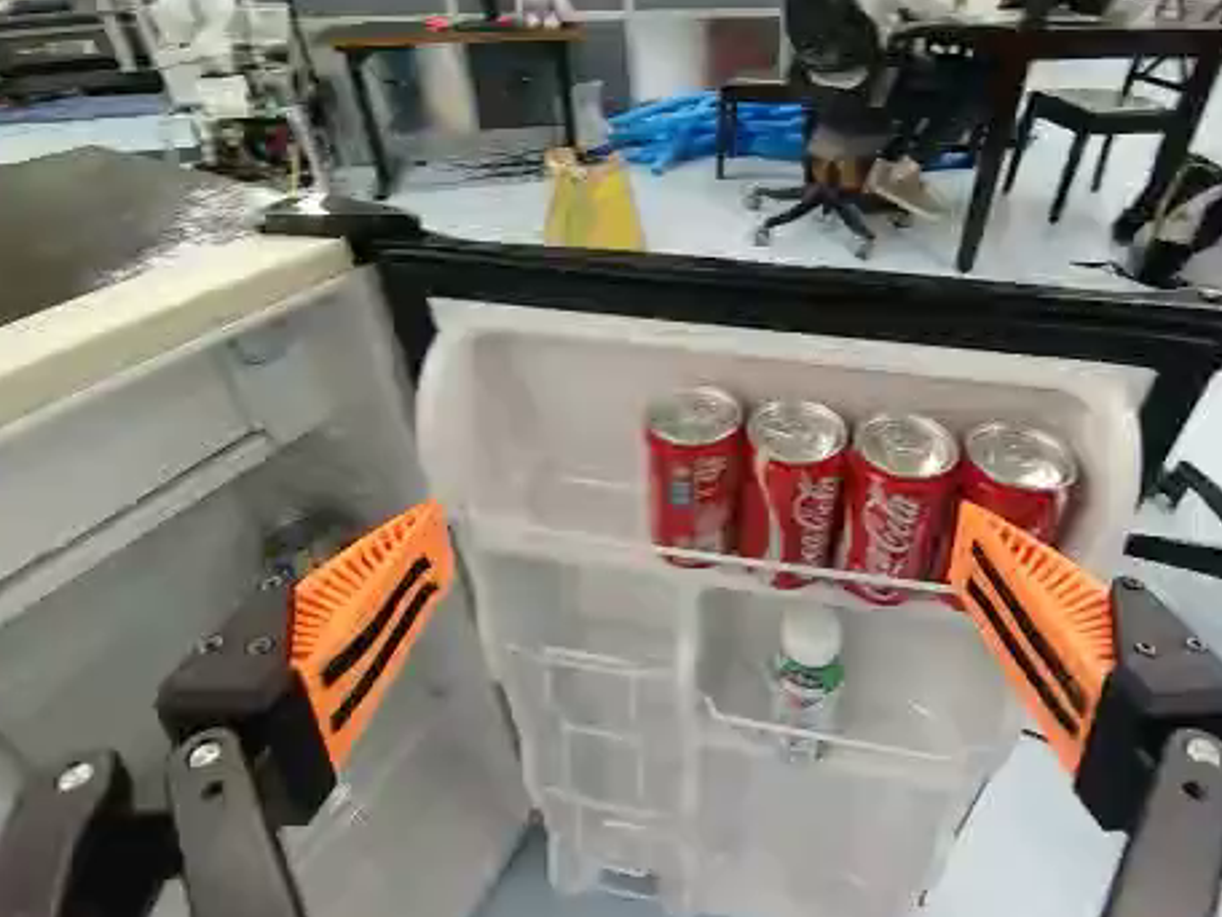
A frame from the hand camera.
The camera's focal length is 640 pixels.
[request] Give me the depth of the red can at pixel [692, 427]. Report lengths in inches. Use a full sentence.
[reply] Measured from the camera, the red can at pixel [692, 427] is 13.8 inches away.
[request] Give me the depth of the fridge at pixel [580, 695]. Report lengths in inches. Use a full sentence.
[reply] Measured from the camera, the fridge at pixel [580, 695] is 19.5 inches away.
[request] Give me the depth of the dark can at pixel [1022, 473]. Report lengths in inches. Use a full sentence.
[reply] Measured from the camera, the dark can at pixel [1022, 473] is 12.6 inches away.
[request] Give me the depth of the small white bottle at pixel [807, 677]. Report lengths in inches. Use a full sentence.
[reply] Measured from the camera, the small white bottle at pixel [807, 677] is 17.1 inches away.
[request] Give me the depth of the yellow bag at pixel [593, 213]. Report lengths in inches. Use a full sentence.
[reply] Measured from the camera, the yellow bag at pixel [593, 213] is 87.8 inches away.
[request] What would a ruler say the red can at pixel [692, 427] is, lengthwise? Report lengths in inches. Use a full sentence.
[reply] At its longest, the red can at pixel [692, 427] measures roughly 3.6 inches.
